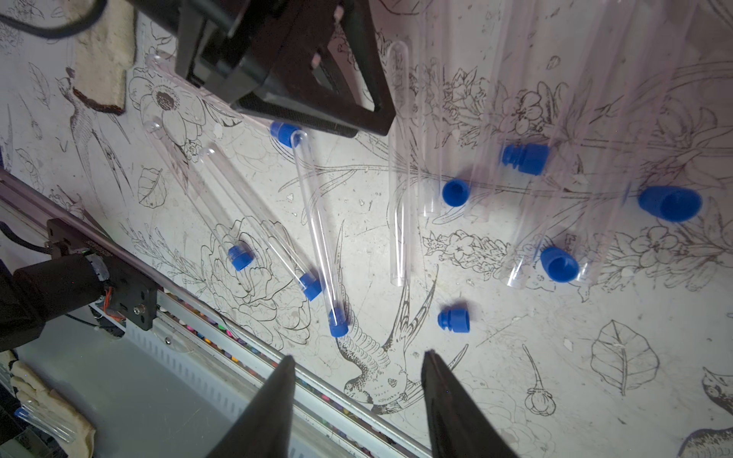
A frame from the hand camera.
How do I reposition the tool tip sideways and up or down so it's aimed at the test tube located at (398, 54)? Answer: Adjust 2.3 cm right and 10.5 cm up.
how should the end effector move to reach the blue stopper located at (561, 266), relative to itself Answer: The blue stopper located at (561, 266) is 11.3 cm right, 0.3 cm up and 5.9 cm forward.
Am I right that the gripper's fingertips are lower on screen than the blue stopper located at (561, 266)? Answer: Yes.
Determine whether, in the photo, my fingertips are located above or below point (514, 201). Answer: The fingertips appear below point (514, 201) in the photo.
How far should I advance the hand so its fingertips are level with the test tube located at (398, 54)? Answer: 13.0 cm in the pointing direction.
